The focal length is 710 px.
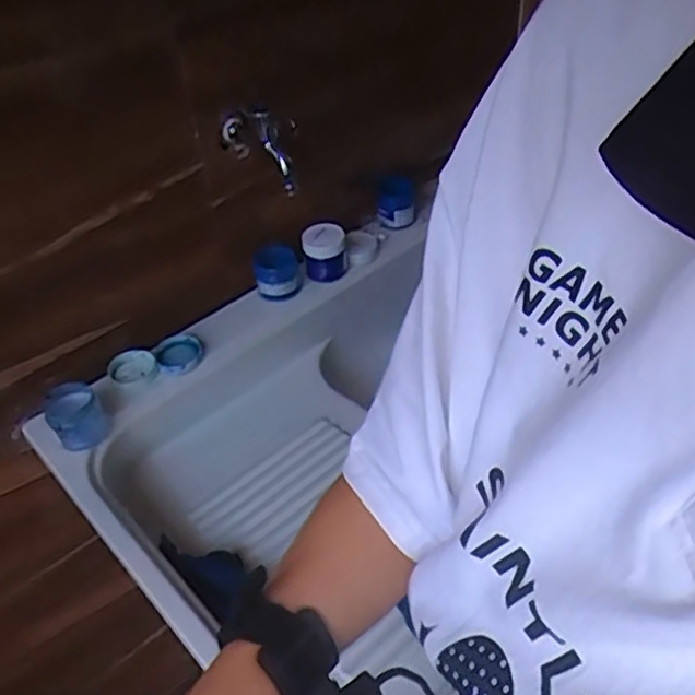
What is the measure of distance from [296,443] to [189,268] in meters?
0.27

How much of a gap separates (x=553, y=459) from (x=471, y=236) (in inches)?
3.97

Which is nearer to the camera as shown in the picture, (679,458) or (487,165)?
(679,458)

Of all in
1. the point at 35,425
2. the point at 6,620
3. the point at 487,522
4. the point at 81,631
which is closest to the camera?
the point at 487,522

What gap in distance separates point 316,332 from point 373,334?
0.11 m

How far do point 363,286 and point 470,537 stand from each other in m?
0.78

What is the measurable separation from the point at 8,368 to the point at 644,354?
29.53 inches

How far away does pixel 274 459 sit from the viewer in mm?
857

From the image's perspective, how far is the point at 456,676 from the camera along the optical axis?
0.30 m

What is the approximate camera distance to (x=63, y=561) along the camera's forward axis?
38.94 inches

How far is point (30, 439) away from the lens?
84.3cm

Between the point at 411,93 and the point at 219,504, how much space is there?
2.433 ft

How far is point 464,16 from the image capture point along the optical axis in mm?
1232

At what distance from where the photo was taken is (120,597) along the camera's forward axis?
44.26 inches

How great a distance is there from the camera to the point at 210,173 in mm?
895

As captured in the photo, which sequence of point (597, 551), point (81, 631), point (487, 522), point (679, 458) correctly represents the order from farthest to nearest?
point (81, 631)
point (487, 522)
point (597, 551)
point (679, 458)

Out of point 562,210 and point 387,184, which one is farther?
point 387,184

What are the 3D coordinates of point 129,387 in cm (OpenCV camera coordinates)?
(-26.6, 4.9, 86.3)

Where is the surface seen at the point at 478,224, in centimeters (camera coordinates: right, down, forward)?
(5.3, -5.0, 29.0)

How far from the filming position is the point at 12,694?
1030mm

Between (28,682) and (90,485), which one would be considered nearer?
(90,485)

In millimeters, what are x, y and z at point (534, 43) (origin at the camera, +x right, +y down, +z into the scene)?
(68, -110, 257)

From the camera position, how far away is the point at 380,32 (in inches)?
42.60
